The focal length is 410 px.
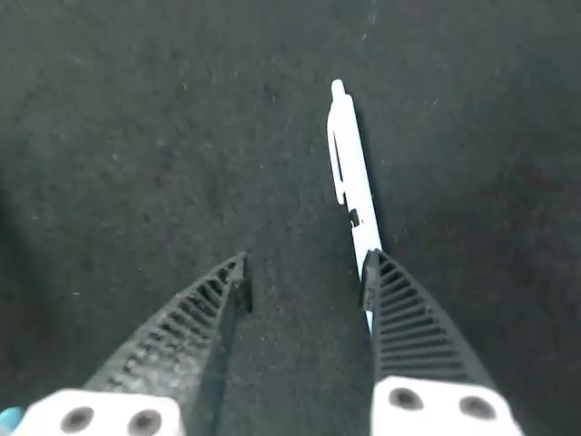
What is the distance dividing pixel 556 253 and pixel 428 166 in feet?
0.208

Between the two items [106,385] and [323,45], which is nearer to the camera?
[106,385]

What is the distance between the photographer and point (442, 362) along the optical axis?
0.291 ft

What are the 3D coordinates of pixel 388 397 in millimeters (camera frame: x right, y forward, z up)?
(17, 77, -33)

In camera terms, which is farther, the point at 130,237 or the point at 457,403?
the point at 130,237

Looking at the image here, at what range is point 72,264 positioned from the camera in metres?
0.185

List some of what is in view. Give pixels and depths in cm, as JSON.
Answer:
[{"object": "white pen", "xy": [349, 172], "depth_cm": 18.4}]

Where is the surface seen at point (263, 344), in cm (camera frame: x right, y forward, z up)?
(-1.4, 17.1, -5.3)

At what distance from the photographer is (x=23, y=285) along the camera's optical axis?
0.605 feet

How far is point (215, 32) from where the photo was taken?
0.698ft

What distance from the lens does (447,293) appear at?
0.171 metres

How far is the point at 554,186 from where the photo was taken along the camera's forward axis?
7.05 inches

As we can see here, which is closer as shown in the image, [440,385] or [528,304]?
[440,385]

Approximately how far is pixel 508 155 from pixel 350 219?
0.252ft

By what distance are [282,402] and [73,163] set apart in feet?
0.487

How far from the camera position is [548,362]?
0.161 metres

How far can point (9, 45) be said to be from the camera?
225 mm

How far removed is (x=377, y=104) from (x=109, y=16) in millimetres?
153
